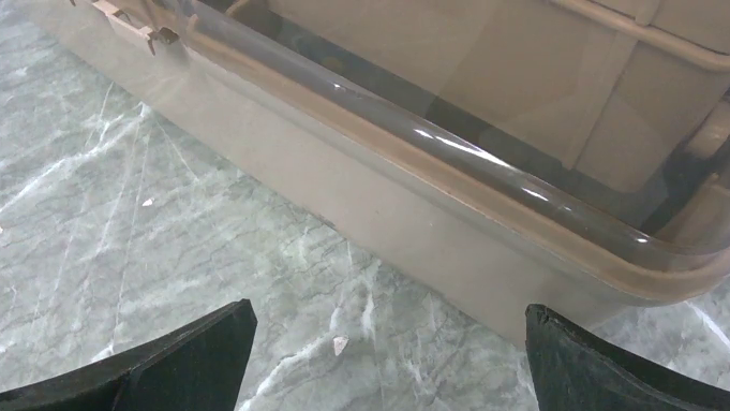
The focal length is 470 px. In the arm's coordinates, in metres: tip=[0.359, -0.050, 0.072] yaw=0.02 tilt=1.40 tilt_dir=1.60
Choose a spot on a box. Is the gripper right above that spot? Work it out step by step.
Box: pixel (455, 203)
Spot straight below the gripper: (394, 372)
Error right in the image ~ 0.021 m
Error up in the image ~ 0.018 m
Image right, in the arm's axes = (cos(yaw), sin(yaw)) = (cos(0.02), sin(0.02)) = (1.000, 0.020)
Image up, in the arm's axes = (-sin(yaw), cos(yaw)) = (-0.020, 1.000)
Move = error right * image right + error up * image up = 0.021 * (1.000, 0.020) + 0.018 * (-0.020, 1.000) = (0.021, 0.018) m
New position = tip + move = (0.359, -0.050) + (0.021, 0.018) = (0.380, -0.032) m
Distance to move = sqrt(0.021**2 + 0.018**2) = 0.028 m
Lined up (within 0.02 m)? 0.028 >= 0.02, so no
